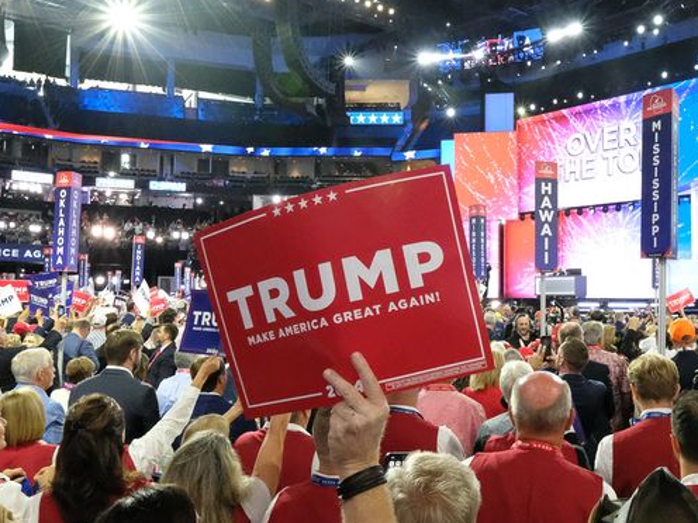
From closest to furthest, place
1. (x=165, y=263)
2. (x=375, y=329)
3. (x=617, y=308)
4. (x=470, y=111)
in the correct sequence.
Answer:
(x=375, y=329)
(x=617, y=308)
(x=470, y=111)
(x=165, y=263)

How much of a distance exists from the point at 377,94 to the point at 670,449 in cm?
3944

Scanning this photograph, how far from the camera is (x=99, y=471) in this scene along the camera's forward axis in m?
2.93

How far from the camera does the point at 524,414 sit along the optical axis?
324 cm

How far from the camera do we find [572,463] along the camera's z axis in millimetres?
3109

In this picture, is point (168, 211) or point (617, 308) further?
point (168, 211)

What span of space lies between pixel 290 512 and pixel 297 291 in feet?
4.02

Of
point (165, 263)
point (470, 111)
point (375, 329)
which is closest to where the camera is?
point (375, 329)

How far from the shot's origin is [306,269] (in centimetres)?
181

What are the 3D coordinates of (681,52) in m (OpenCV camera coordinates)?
(11.08, -6.94, 24.73)

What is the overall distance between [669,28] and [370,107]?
1913 cm

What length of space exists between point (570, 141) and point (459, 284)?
87.5ft

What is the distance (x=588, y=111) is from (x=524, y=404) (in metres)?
24.9

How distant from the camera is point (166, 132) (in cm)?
4235

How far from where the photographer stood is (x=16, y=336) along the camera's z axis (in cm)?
874

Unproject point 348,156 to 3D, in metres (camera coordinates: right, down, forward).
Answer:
(0.17, -5.76, 43.46)

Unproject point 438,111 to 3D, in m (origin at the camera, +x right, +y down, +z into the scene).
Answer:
(4.22, -6.86, 35.67)

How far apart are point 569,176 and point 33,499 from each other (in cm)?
2550

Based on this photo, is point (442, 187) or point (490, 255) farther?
point (490, 255)

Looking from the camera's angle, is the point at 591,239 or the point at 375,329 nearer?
the point at 375,329

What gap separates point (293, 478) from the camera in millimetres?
3484

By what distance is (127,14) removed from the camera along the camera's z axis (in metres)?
38.7

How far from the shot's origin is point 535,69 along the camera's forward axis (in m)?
30.0
